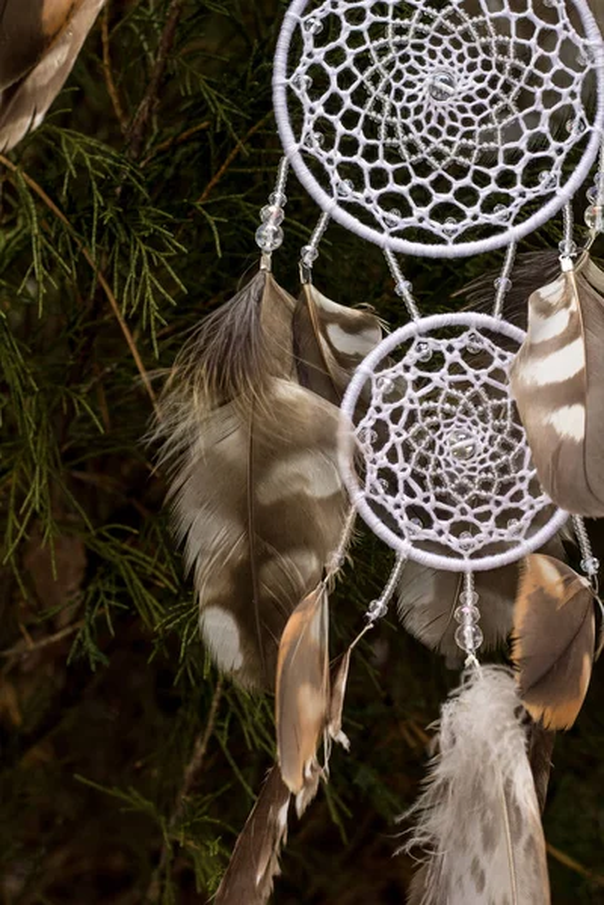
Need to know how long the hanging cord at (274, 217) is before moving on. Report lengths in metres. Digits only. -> 0.040
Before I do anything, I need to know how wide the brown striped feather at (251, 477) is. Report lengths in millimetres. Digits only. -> 59
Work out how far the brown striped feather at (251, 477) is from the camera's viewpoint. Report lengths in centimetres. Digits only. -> 55.0
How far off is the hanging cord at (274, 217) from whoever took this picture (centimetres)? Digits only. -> 54.5
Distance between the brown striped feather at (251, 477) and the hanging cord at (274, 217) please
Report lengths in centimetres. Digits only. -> 9.1
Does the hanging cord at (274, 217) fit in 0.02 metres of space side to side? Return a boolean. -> true
